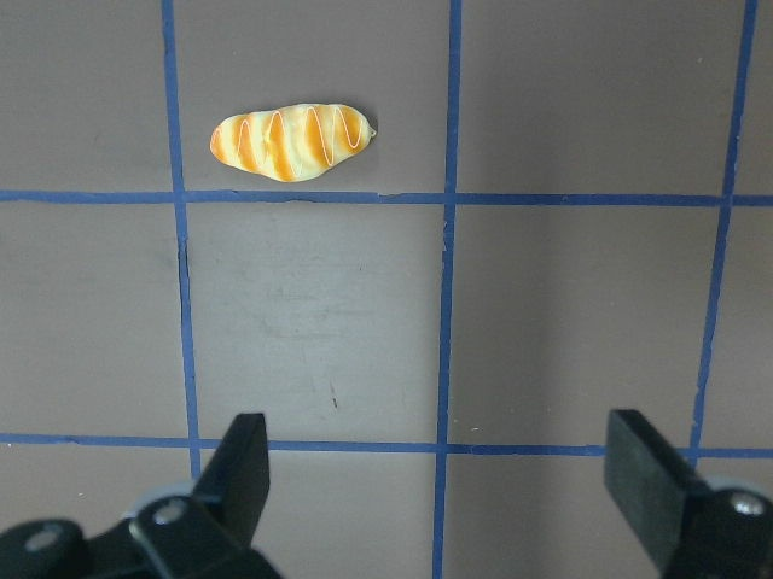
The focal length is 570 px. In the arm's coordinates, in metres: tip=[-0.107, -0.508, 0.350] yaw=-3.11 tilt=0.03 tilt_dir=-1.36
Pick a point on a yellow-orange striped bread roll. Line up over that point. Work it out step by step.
Yellow-orange striped bread roll: pixel (288, 144)
Where the gripper would land: (420, 262)
Error right in the picture ~ -0.107 m
Error up in the picture ~ 0.102 m
Picture right, in the arm's axes = (cos(yaw), sin(yaw)) = (cos(-3.11), sin(-3.11)) = (-1.000, -0.032)
Picture up, in the arm's axes = (-sin(yaw), cos(yaw)) = (0.032, -1.000)
Move = error right * picture right + error up * picture up = -0.107 * (-1.000, -0.032) + 0.102 * (0.032, -1.000) = (0.110, -0.099) m
Goal = tip + move = (-0.107, -0.508) + (0.110, -0.099) = (0.003, -0.607) m
Distance to move = sqrt(0.110**2 + (-0.099)**2) = 0.148 m
Lined up to begin with (within 0.02 m)? 0.148 >= 0.02, so no
